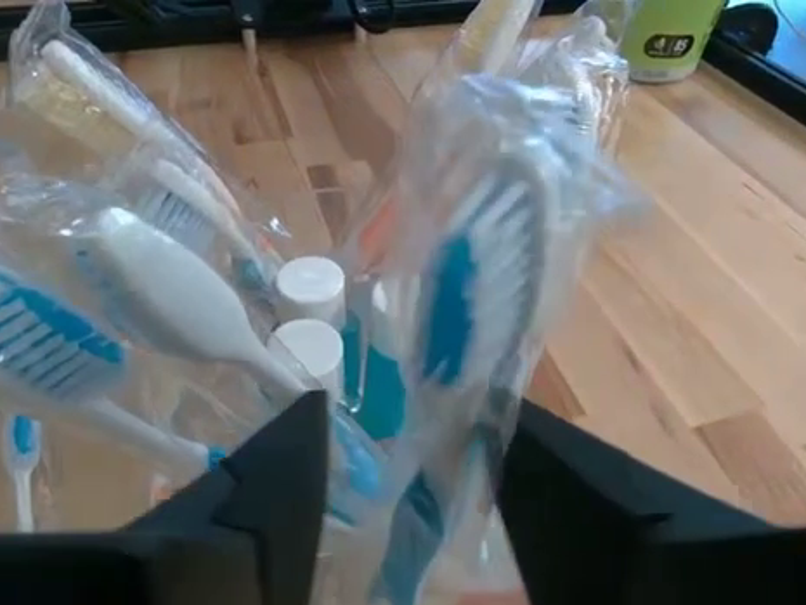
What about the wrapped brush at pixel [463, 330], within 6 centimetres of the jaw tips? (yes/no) Yes
